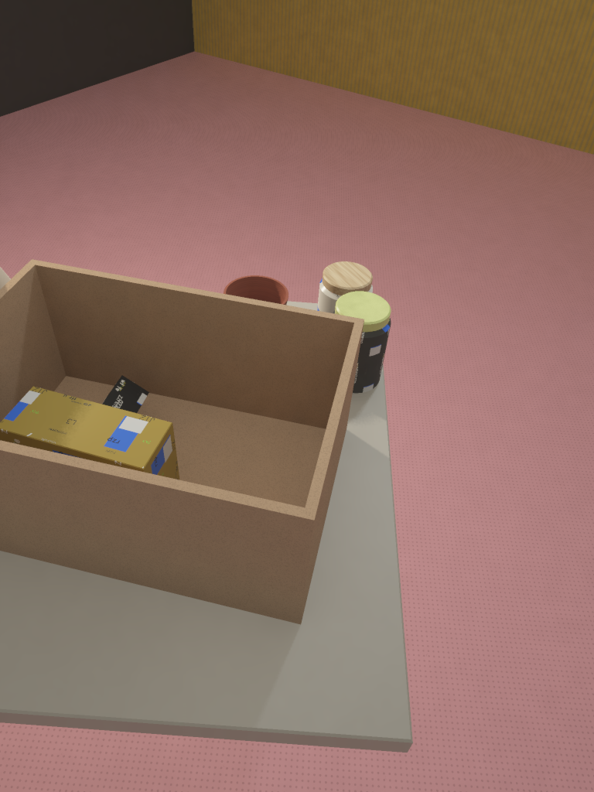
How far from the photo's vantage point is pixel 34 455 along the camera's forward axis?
0.49 m

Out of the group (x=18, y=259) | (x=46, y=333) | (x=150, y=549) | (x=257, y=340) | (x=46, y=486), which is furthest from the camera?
(x=18, y=259)

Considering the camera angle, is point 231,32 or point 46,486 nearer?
point 46,486

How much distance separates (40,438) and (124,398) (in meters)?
0.13

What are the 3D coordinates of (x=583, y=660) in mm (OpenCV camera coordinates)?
(640, 590, 1364)

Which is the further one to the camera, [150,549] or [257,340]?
[257,340]

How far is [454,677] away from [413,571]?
25.7 cm

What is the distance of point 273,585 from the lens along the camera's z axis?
1.760 feet

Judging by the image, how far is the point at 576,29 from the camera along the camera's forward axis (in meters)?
3.20

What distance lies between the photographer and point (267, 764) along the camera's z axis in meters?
1.18

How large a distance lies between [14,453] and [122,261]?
81.53 inches

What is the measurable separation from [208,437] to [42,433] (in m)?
0.20

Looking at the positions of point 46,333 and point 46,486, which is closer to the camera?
point 46,486

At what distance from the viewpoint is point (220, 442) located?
2.390 feet

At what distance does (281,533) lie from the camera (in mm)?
479

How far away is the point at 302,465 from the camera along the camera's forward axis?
71.1cm

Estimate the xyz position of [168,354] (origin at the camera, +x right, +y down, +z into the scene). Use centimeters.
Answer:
(-15.4, -4.9, 72.9)

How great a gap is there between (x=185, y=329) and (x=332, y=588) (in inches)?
12.79

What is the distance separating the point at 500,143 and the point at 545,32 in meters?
0.57

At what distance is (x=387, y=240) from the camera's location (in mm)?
2654

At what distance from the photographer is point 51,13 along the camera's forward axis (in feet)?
11.22

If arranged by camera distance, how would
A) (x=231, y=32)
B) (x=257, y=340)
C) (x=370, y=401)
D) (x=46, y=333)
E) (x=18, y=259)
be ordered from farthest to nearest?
(x=231, y=32)
(x=18, y=259)
(x=370, y=401)
(x=46, y=333)
(x=257, y=340)

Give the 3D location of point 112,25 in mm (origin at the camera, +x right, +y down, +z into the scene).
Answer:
(-1145, -2303, 3794)
